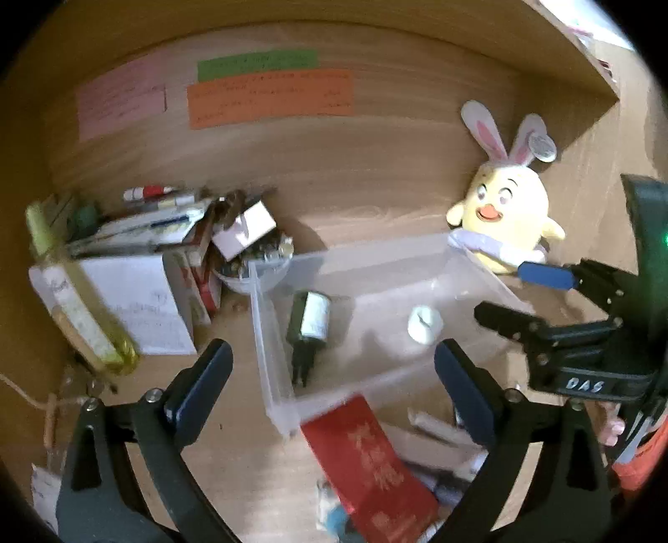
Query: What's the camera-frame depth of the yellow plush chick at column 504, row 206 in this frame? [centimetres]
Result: ~30.0 cm
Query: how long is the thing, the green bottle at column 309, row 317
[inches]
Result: ~3.6 in
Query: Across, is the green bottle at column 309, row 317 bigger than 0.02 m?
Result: yes
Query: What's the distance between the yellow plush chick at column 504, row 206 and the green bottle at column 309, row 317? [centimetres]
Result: ~30.5 cm
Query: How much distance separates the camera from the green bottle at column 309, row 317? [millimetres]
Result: ~240 mm
